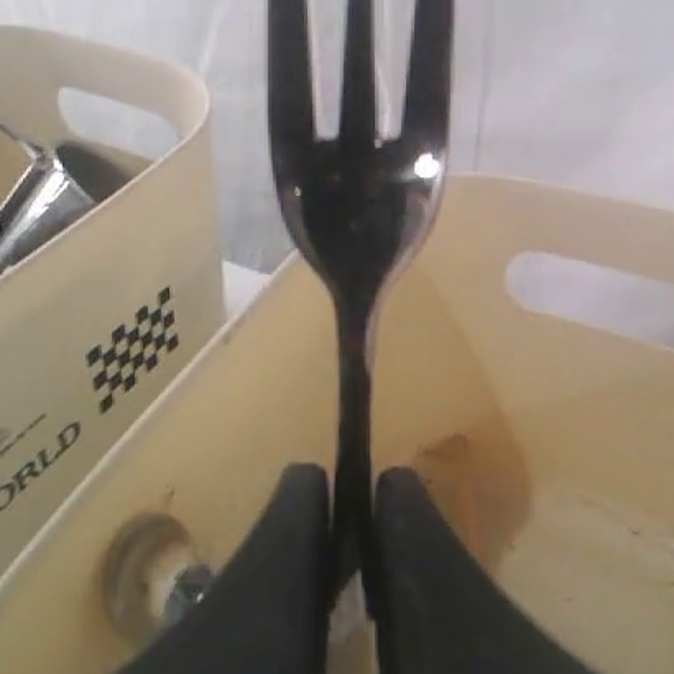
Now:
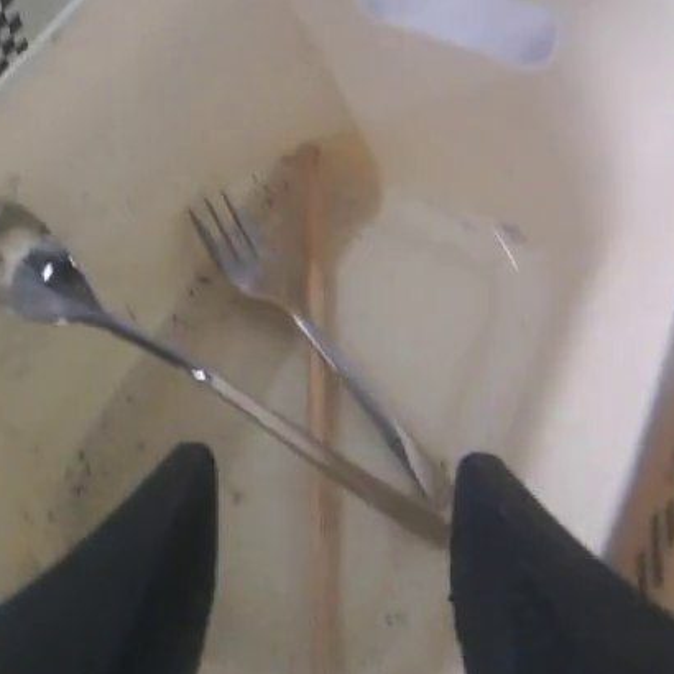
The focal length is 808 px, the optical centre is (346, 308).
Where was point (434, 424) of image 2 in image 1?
out of view
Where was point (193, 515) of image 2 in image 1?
on the gripper
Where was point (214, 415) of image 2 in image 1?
out of view
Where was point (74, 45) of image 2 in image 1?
[242, 347]
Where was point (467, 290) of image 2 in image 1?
[649, 609]
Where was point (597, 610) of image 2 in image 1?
on the gripper
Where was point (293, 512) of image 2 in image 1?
out of view
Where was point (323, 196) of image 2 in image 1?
[467, 491]
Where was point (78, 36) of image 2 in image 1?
[246, 339]
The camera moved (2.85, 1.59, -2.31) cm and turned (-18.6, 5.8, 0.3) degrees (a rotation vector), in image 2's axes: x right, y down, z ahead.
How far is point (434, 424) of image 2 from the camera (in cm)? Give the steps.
Match in image 1: out of view, so can't triangulate
Depth ≈ 34.2 cm
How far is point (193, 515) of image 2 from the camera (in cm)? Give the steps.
Match in image 1: it moves with the camera, so can't triangulate
Depth ≈ 9.6 cm
